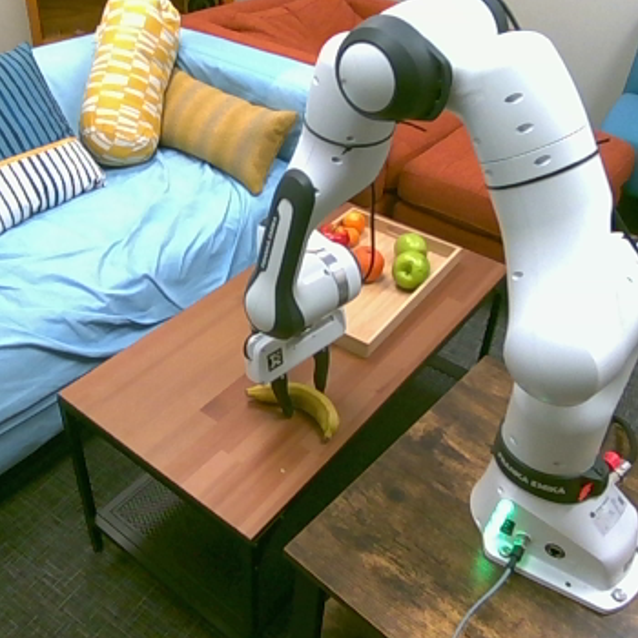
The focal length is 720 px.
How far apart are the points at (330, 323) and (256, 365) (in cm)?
16.1
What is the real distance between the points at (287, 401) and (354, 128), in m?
0.525
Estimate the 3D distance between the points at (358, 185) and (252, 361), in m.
0.364
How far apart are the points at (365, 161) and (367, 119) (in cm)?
5.7
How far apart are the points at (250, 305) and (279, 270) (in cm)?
8.7
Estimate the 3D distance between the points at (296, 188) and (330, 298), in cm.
18.9
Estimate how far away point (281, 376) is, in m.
1.158
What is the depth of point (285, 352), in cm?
113.9
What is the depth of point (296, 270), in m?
0.921
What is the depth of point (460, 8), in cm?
71.8
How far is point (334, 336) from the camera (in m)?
1.208
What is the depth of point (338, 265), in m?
1.009
